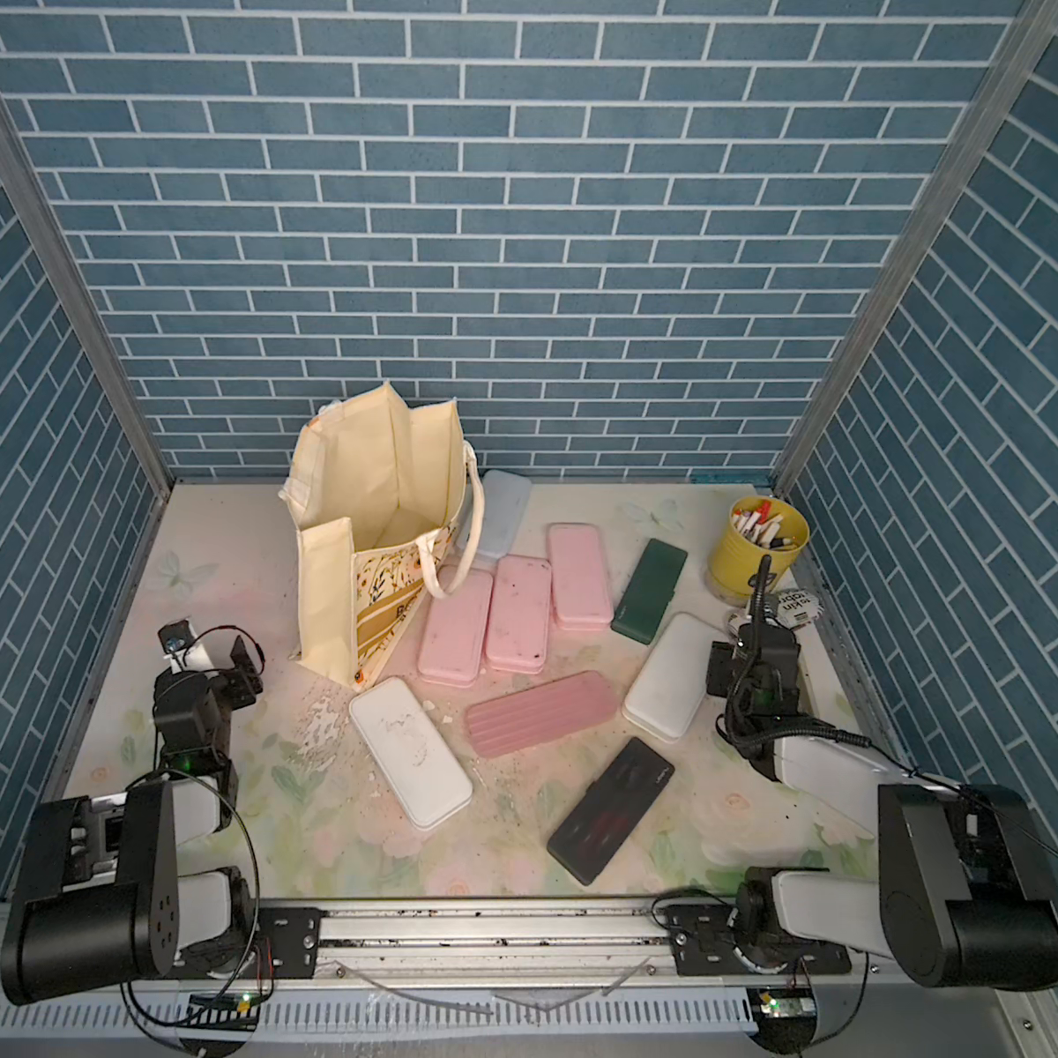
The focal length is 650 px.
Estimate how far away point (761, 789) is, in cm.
87.9
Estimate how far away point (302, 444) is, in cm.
89.0
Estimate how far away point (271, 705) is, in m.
0.947
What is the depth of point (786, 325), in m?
1.025
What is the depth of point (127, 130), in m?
0.806
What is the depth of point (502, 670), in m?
0.982
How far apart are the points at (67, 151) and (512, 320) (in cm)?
63.2
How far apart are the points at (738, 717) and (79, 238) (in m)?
1.058
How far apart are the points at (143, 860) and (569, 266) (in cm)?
88.4
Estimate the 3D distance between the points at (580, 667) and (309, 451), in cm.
51.1
